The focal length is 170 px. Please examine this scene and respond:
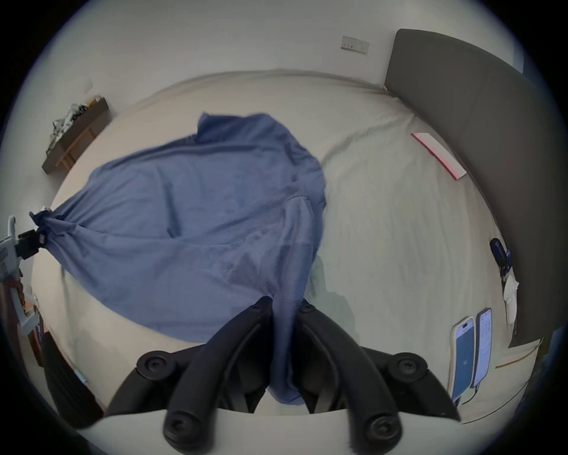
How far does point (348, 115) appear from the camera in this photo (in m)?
0.391

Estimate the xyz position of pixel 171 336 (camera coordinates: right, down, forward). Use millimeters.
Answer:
(-136, 131, 145)

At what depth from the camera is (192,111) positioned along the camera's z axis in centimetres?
42.1

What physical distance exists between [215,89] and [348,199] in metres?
0.765

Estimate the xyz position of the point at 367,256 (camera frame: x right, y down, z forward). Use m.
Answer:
(0.110, 0.037, 0.201)

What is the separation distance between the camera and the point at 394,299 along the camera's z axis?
0.173 meters

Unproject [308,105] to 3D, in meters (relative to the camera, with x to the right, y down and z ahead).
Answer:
(0.074, -0.364, 0.413)

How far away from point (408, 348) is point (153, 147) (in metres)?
0.648

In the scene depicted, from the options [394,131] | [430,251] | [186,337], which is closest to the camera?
[186,337]

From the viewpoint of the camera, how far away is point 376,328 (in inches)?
6.19

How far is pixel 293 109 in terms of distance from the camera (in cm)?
39.1

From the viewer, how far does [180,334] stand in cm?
14.6

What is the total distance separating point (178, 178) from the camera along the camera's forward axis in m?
0.262

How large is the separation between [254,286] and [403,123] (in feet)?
2.199

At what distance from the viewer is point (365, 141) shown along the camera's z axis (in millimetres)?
327

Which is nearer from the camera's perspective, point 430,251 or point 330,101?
point 430,251

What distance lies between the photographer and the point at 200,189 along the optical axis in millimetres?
246

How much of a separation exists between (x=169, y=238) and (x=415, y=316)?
35.9 centimetres

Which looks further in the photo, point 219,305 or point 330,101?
point 330,101

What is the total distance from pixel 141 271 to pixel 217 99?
0.602 m

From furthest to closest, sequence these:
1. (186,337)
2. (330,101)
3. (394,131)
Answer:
(330,101) → (394,131) → (186,337)

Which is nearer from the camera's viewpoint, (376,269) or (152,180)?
(376,269)

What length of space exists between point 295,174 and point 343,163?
10.0cm
